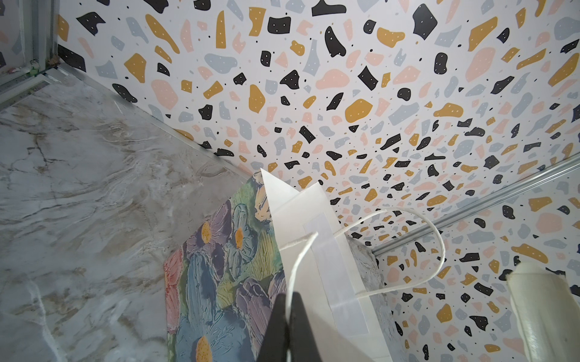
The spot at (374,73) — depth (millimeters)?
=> Close to 433 mm.
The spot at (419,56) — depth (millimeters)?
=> Close to 414 mm.
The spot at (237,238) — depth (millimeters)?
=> Close to 210 mm.
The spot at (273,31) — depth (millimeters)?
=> Close to 374 mm.
